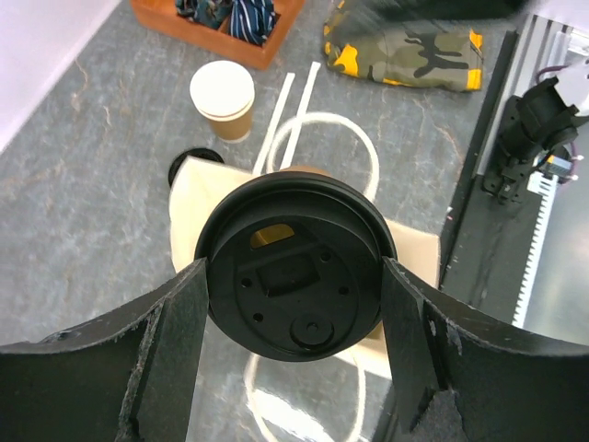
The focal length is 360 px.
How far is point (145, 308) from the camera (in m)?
0.093
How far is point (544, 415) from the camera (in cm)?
5.5
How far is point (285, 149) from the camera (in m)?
0.601
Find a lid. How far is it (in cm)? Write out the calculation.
Location: (222, 87)
Endpoints: (190, 88), (253, 88)
Size in pixels = 253 - 190 = 63 px
Real size ≈ 8.9 cm
Depth = focal length * real size / size in pixels = 360 * 8.9 / 63 = 50.9 cm
